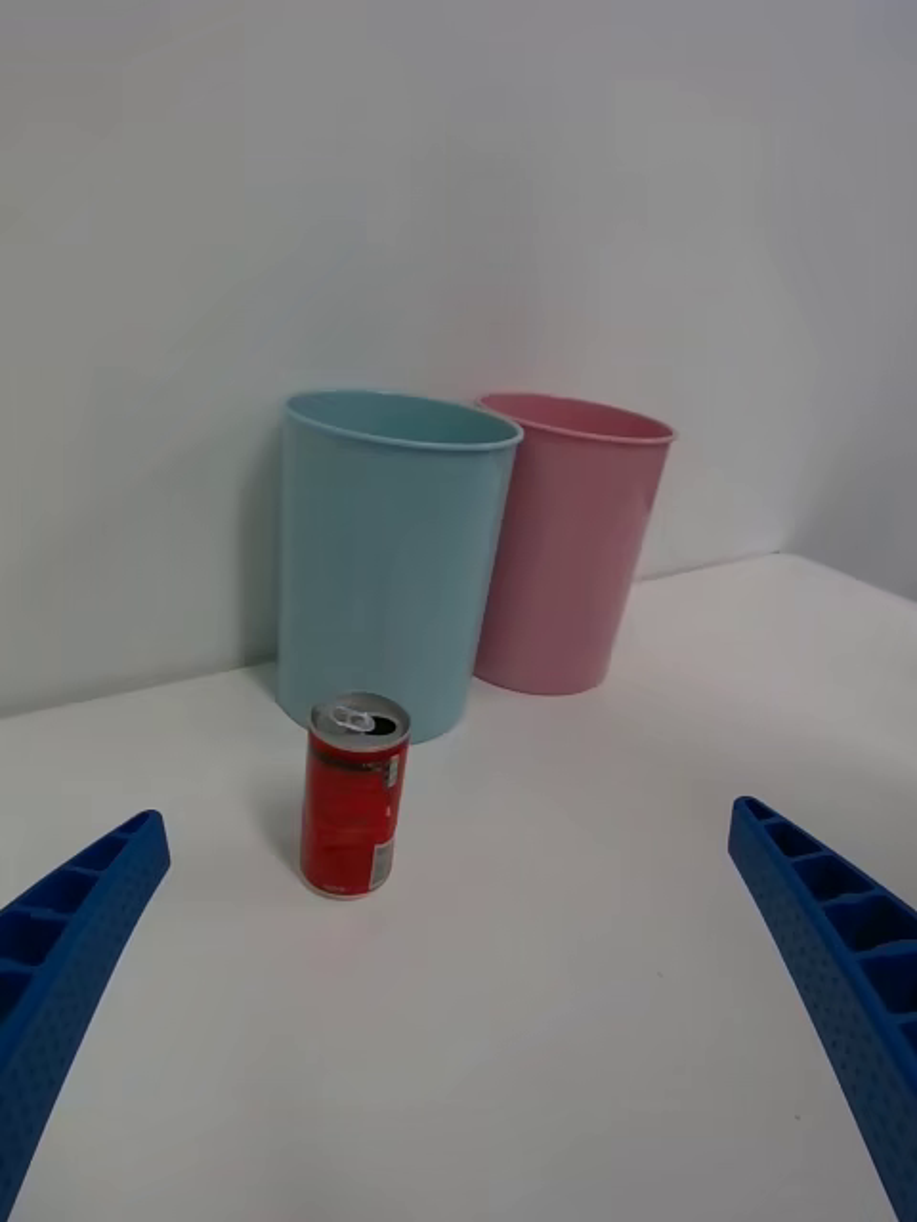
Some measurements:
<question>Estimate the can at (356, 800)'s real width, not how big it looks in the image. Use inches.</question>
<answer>I'd estimate 2 inches.</answer>
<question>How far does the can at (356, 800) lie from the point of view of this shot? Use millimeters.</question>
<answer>Approximately 377 millimeters.</answer>
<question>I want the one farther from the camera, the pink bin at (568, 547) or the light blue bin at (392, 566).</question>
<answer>The pink bin is the more distant one.</answer>
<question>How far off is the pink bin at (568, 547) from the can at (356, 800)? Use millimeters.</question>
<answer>Just about 284 millimeters.</answer>
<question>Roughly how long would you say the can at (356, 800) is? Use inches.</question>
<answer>Roughly 4 inches at its longest.</answer>
